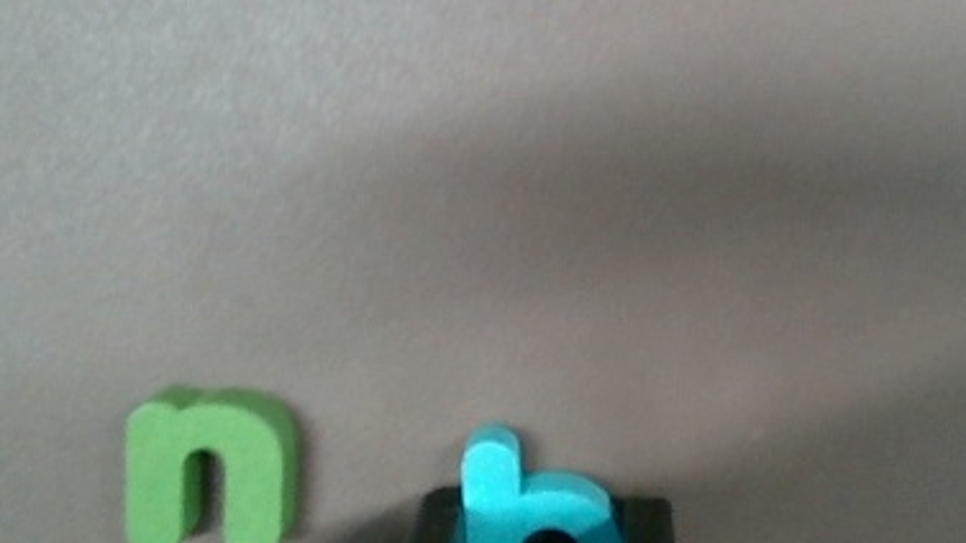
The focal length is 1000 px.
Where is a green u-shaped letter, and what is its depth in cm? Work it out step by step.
Position in the image: (242, 426)
Endpoints: (126, 473), (295, 473)
Apparent size = 295 - 126 = 169 px
True size ≈ 2.5 cm
Distance from the camera = focal length * true size / apparent size = 1000 * 2.5 / 169 = 14.8 cm
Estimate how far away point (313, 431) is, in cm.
15.6
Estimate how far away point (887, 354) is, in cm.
16.1
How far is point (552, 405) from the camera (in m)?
0.158
